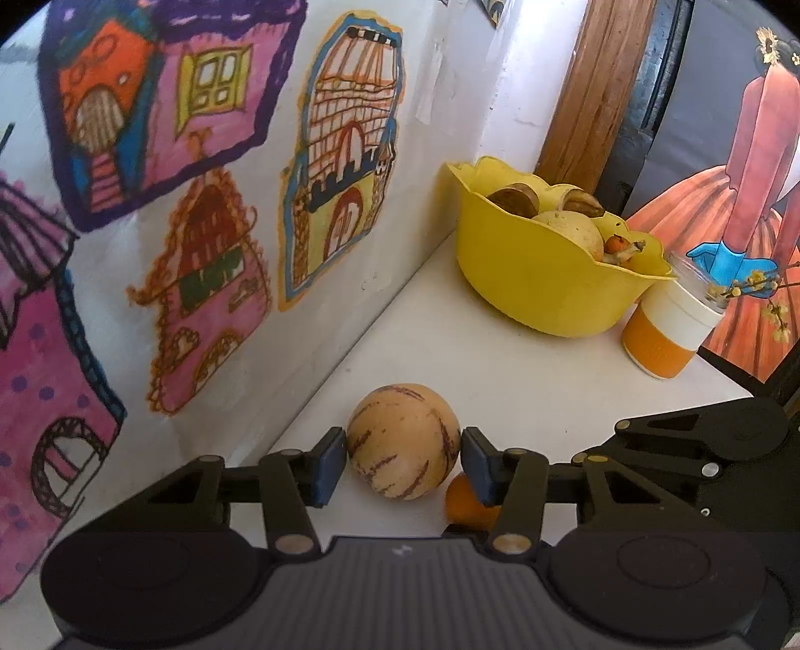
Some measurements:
Q1. in the image, relative to the striped melon, is the house drawings left or right?
A1. left

Q2. I'm curious, is the striped melon narrower than 8 cm? Reply YES or NO.
A2. YES

Q3. If the house drawings is your reference, is the striped melon up or down in this image?
A3. down

Q4. Is the house drawings farther from the camera or closer to it than the striped melon?
A4. closer

